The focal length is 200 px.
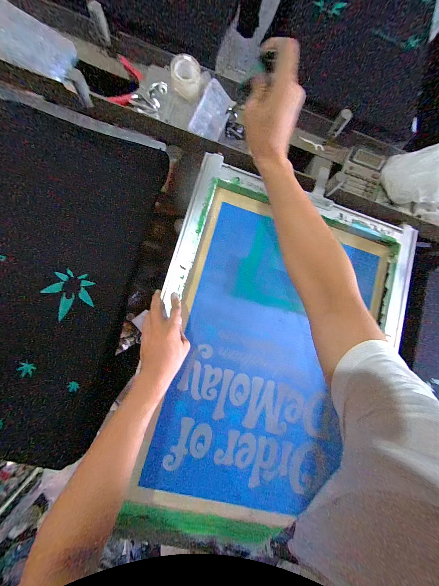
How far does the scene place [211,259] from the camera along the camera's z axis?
428 millimetres

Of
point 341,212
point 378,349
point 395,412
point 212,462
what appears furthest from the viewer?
point 341,212

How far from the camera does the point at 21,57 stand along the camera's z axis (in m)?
0.394

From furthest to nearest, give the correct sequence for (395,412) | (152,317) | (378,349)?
(152,317)
(378,349)
(395,412)

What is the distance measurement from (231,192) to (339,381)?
0.410 m

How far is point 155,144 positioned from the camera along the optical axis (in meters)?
0.442

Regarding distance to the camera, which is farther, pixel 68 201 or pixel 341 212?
pixel 341 212

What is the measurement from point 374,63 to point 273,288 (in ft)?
1.590

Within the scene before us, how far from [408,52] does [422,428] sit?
61.8 cm

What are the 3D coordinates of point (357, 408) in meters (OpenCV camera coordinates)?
(0.140, 0.117, 0.198)

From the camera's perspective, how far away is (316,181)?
1.458ft

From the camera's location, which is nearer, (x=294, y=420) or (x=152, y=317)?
(x=152, y=317)

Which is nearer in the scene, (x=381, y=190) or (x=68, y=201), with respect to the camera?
(x=68, y=201)

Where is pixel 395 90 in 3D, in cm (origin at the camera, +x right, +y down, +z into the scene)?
(35.7, -41.1, 39.6)

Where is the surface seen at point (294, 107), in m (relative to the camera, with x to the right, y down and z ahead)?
(0.101, -0.247, 0.261)

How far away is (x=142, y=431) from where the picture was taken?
306 millimetres

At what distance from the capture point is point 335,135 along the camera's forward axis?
0.467 metres

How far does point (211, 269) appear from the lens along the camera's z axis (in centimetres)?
42.5

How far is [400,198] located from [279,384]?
525 mm

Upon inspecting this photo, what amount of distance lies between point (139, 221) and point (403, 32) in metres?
0.623

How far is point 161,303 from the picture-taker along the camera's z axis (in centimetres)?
37.0

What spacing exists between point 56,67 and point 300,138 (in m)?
0.563

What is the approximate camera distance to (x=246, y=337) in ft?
1.388
